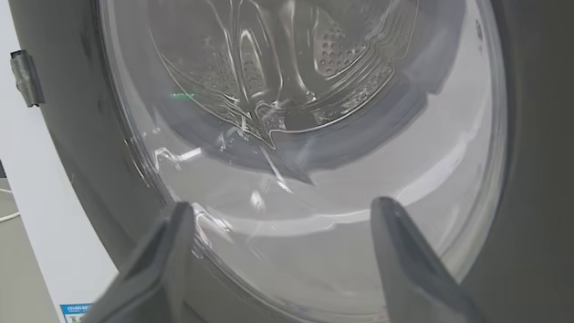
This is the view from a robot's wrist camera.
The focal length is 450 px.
Q: Which has the larger distance to the camera, the point at (30, 109) or the point at (59, 262)?
A: the point at (59, 262)
Q: Estimate how far from the lens the point at (28, 109) is.
A: 42.7 centimetres
Q: Taking depth into account, what's the distance between the point at (30, 109) and the point at (59, 262)?
A: 19.6 centimetres
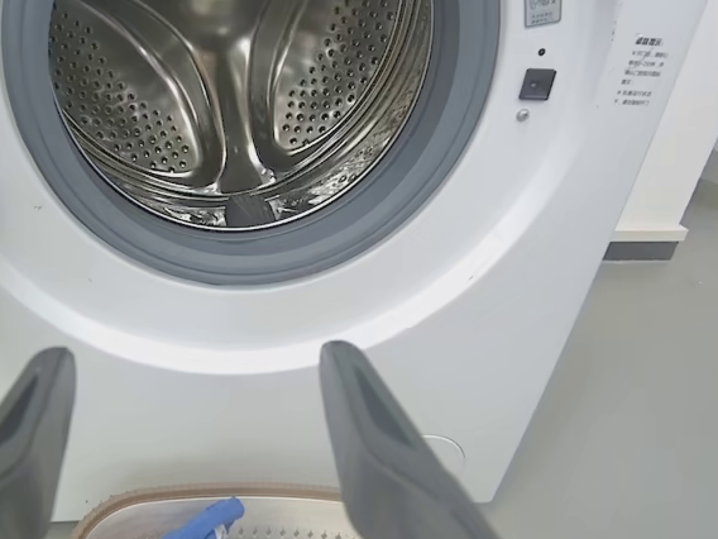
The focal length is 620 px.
Q: Which has the larger distance to the camera, the point at (546, 502) or the point at (195, 368)?
A: the point at (546, 502)
Q: Estimate how far from the lens the point at (640, 246) is.
A: 137.1 centimetres
Q: Taking depth into account, what's the distance between the point at (116, 228) and the point at (116, 56)?
A: 36.9 centimetres
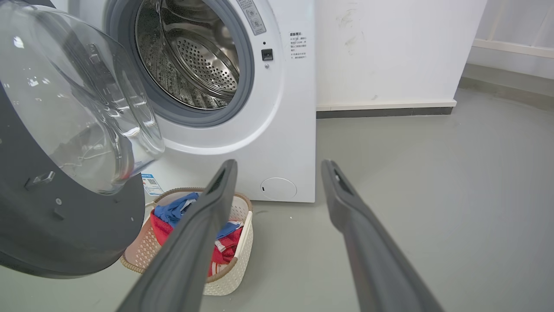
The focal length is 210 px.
Q: Which has the larger distance to the camera, the point at (397, 68) or the point at (498, 190)?
A: the point at (397, 68)
Q: Estimate how far from the lens the point at (265, 93) is.
A: 48.4 centimetres
Q: Taking depth into account, what's the distance between the point at (186, 13) and the point at (413, 56)?
A: 91.1 centimetres
